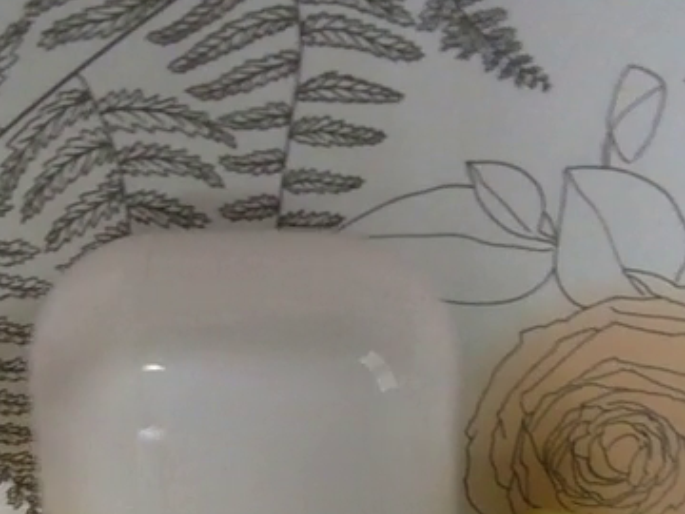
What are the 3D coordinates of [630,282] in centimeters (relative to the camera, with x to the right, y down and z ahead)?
(3.3, 0.3, 8.8)

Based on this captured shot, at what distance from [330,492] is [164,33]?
52 mm

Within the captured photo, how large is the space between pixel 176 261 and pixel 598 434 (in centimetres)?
5.5

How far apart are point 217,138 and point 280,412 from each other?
0.033 m

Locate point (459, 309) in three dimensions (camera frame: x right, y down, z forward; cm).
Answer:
(1.4, 0.6, 8.9)

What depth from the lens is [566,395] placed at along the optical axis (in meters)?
0.091

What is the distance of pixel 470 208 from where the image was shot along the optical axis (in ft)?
0.283

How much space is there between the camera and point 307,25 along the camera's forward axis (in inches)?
3.24

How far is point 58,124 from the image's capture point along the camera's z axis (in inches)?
3.30

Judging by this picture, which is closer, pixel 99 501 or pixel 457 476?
pixel 99 501

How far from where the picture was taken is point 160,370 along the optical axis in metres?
0.066

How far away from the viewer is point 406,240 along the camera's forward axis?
3.41 inches

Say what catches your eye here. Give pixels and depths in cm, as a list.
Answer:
- white rounded-square charging case (248,480): 6.9 cm

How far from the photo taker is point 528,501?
93 millimetres

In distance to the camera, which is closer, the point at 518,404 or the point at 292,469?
the point at 292,469

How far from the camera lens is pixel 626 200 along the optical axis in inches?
3.40
